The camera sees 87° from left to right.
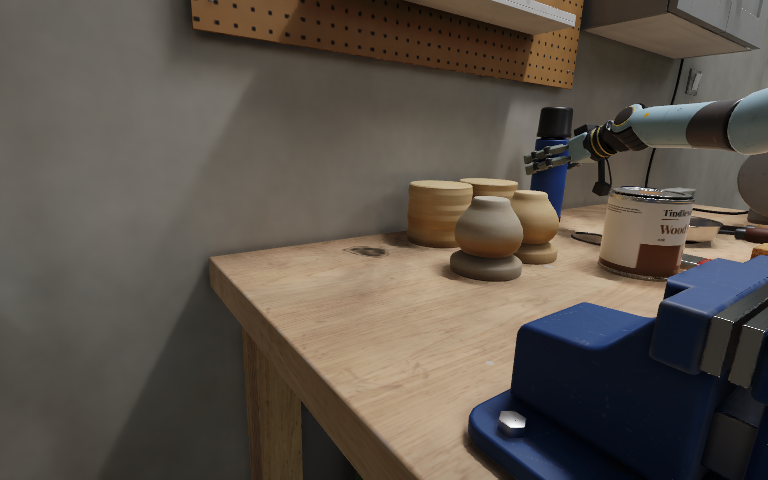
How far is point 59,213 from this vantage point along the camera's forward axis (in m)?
0.520

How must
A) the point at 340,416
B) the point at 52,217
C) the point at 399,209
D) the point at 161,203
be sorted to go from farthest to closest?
the point at 399,209 > the point at 161,203 > the point at 52,217 > the point at 340,416

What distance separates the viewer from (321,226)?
0.741 metres

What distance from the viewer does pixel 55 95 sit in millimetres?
493

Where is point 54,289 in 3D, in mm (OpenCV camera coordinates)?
(-430, 65, 534)

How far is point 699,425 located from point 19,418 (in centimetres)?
73.8

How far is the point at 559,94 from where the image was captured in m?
1.059

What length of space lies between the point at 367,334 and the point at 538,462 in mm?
203

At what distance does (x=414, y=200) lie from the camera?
0.729 metres

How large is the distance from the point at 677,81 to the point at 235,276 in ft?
5.274

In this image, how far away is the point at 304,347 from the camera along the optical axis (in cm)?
37.4

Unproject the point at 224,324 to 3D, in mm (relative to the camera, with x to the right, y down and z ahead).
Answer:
(-264, 140, 676)

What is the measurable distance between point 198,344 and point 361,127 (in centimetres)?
46.2

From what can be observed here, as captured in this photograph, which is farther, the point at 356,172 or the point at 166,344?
the point at 356,172

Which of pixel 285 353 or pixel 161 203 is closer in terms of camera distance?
pixel 285 353

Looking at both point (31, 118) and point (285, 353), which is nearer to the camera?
point (285, 353)

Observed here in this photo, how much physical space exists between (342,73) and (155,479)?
2.428 feet

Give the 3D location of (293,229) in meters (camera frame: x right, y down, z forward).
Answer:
(-0.157, -0.018, 0.710)

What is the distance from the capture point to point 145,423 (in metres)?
0.637

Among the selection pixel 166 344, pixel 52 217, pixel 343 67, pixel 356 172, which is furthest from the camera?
pixel 356 172

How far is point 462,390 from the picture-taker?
31.7 cm

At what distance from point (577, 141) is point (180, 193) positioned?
752 mm

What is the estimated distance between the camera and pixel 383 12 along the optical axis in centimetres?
69.5
